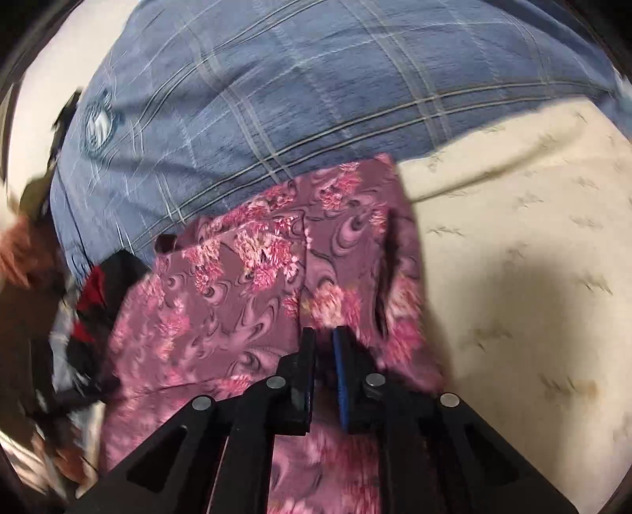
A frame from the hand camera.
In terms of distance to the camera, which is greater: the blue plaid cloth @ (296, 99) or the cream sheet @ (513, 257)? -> blue plaid cloth
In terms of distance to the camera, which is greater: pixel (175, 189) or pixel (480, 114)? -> pixel (175, 189)
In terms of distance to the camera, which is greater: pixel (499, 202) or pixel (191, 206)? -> pixel (191, 206)
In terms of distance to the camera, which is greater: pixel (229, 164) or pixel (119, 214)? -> pixel (119, 214)
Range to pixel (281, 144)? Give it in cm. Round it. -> 20
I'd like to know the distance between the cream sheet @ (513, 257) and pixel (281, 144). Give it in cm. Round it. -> 20
